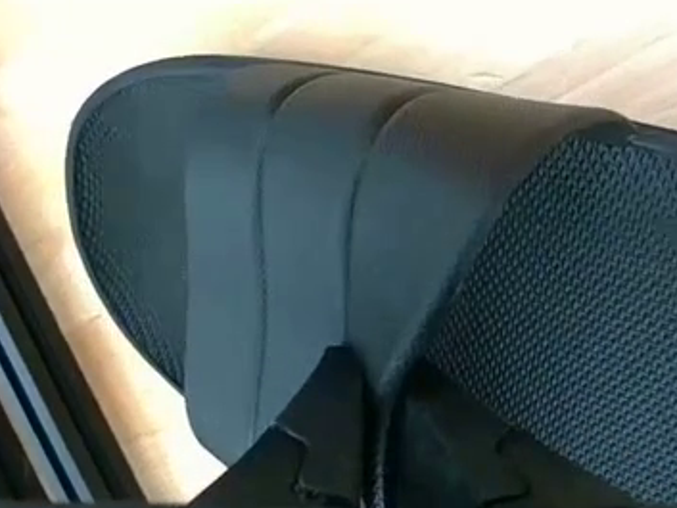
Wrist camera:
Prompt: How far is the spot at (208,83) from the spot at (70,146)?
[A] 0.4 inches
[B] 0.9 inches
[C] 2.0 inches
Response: C

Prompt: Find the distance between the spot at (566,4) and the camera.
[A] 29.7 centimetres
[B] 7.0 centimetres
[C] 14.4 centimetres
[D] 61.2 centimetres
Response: C

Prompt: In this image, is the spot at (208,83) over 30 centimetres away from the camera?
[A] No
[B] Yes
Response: A

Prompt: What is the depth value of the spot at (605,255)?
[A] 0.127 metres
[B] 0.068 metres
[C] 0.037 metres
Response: A

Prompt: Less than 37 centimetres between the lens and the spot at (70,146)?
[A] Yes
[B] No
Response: A

